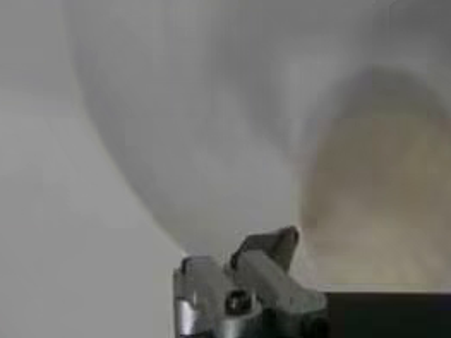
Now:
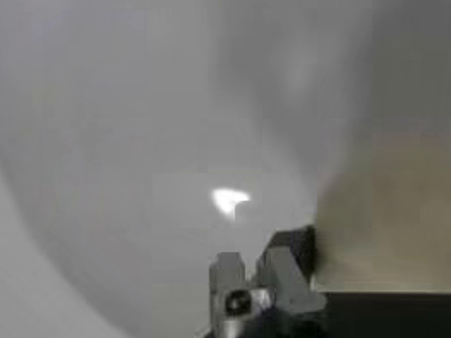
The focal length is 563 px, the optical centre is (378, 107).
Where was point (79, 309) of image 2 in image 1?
[134, 229]
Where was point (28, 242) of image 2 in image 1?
[89, 157]
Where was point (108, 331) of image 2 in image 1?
[161, 254]
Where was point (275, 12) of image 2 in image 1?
out of view
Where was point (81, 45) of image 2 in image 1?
out of view
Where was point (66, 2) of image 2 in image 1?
out of view
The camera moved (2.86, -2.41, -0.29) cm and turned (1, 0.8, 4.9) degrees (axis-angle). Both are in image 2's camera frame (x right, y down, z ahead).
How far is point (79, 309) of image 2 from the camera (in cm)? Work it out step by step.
Same point in image 1: (134, 229)
Lens distortion: small
With the camera's turn undone = (134, 229) rotated by (-1, -0.8, -4.9) degrees = (135, 261)
Parallax in x = 135 - 79 = 56 px
Pixels from centre = 135 - 378 = -243 px
Depth = (focal length * move right - pixels from centre * move ahead) / parallax = (563 * 2.86 - (-243) * (-0.29)) / 56 = (1610.18 - 70.47) / 56 = 1539.71 / 56 = 27.5 cm
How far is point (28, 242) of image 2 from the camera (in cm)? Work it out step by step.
Same point in image 1: (89, 157)
Lens distortion: small
With the camera's turn undone = (89, 157) rotated by (-1, -0.8, -4.9) degrees = (84, 192)
Parallax in x = 84 - 28 = 56 px
Pixels from centre = 84 - 378 = -294 px
Depth = (focal length * move right - pixels from centre * move ahead) / parallax = (563 * 2.86 - (-294) * (-0.29)) / 56 = (1610.18 - 85.26) / 56 = 1524.92 / 56 = 27.2 cm
